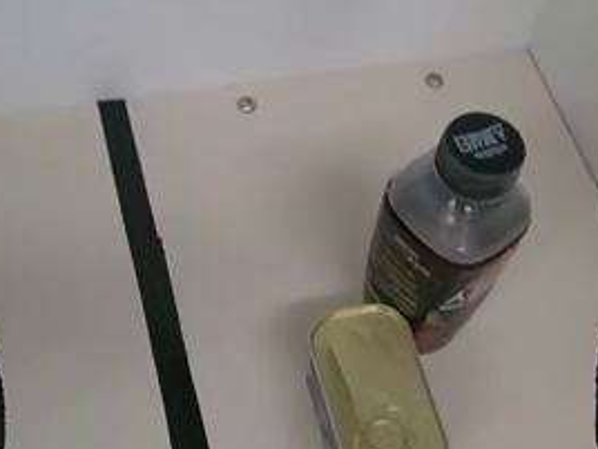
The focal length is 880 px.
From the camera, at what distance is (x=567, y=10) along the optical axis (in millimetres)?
615

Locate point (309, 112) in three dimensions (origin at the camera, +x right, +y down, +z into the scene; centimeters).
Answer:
(0.8, -7.7, 61.9)

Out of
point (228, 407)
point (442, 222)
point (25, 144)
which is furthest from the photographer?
point (25, 144)

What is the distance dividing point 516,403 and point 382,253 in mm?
133

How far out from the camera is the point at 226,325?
0.52 m

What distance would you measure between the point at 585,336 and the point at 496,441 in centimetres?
9.8

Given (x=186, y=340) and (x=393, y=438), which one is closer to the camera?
(x=393, y=438)

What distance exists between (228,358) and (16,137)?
20.7cm

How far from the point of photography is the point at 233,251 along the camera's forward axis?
55.1 cm

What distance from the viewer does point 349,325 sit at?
475mm

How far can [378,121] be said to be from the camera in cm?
62.1

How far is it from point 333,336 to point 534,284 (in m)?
0.16

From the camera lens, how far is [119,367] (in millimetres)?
501

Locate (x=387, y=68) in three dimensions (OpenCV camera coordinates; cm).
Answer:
(6.6, -11.4, 65.0)

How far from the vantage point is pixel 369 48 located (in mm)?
632

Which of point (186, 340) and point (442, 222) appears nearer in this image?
point (442, 222)

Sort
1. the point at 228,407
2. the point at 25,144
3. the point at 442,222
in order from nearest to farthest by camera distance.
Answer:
the point at 442,222 < the point at 228,407 < the point at 25,144

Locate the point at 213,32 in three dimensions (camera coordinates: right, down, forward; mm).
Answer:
(-54, -123, 582)

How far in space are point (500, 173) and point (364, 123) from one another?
0.766 feet

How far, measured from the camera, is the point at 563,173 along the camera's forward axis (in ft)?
2.01

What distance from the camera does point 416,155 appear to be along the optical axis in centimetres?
60.9

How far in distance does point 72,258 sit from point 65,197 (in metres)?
0.04

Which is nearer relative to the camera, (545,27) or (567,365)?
(567,365)
